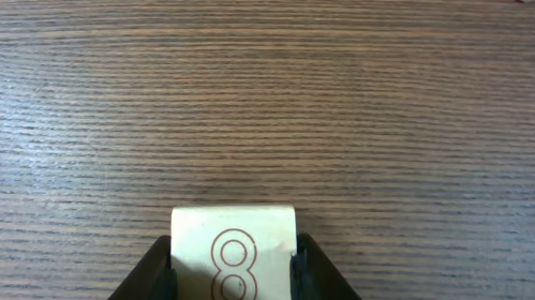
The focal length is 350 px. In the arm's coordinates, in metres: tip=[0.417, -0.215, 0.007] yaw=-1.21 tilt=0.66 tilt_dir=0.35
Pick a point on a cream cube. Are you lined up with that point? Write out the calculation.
Cream cube: pixel (234, 261)
Spot straight below the gripper: (233, 255)
Gap right in the image ≈ 0.000 m
Gap up in the image ≈ 0.000 m
Image right, in the arm's axes = (cos(yaw), sin(yaw)) = (cos(-1.21), sin(-1.21)) = (0.353, -0.936)
Image up, in the arm's axes = (-sin(yaw), cos(yaw)) = (0.936, 0.353)
Move = gap right * image right + gap up * image up = 0.000 * (0.353, -0.936) + 0.000 * (0.936, 0.353) = (0.000, 0.000) m
Goal = tip + move = (0.417, -0.215) + (0.000, 0.000) = (0.417, -0.215) m
Distance to move = sqrt(0.000^2 + 0.000^2) = 0.000 m
Lined up (within 0.02 m)? 0.000 < 0.02, so yes
